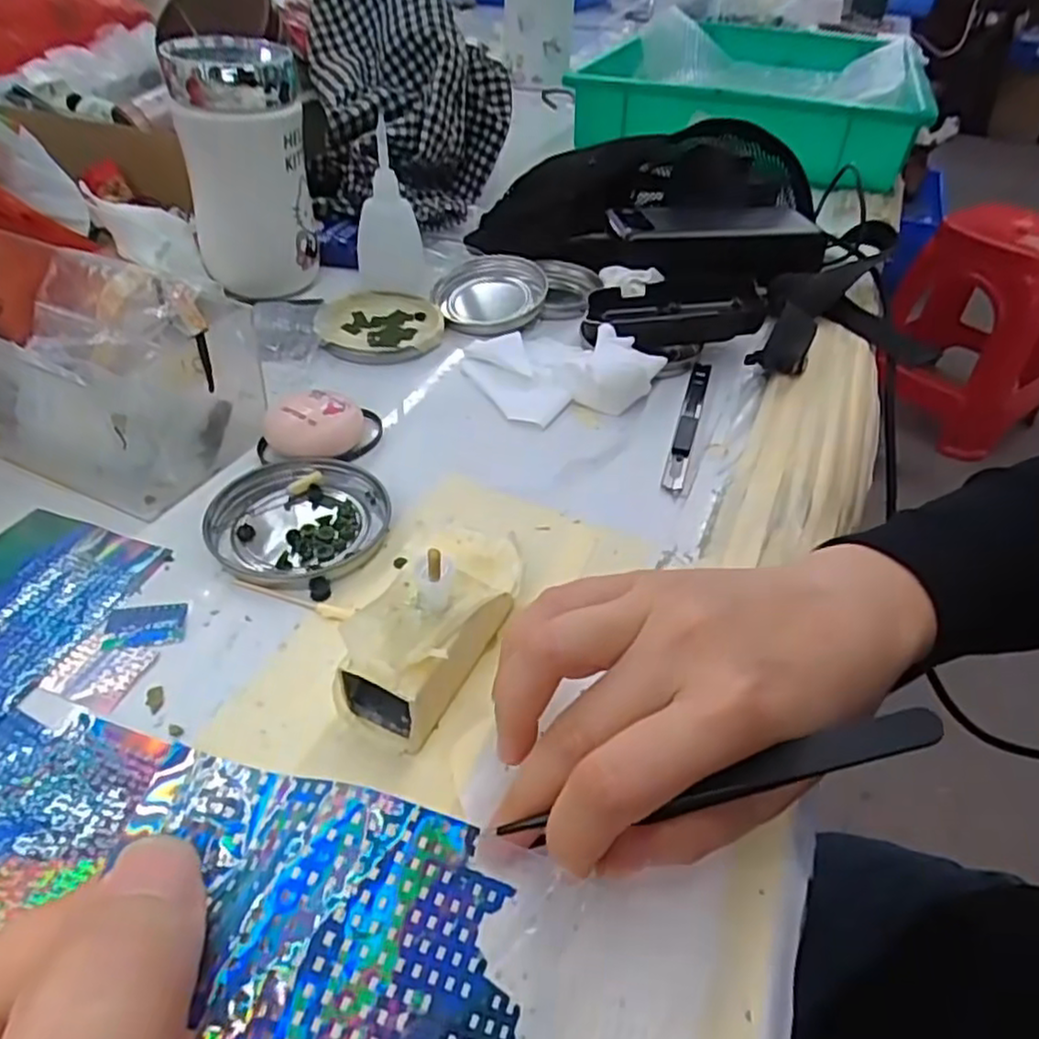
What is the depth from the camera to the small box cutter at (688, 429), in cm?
40.3
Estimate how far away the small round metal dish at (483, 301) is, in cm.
49.1
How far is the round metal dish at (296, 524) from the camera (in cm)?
32.4
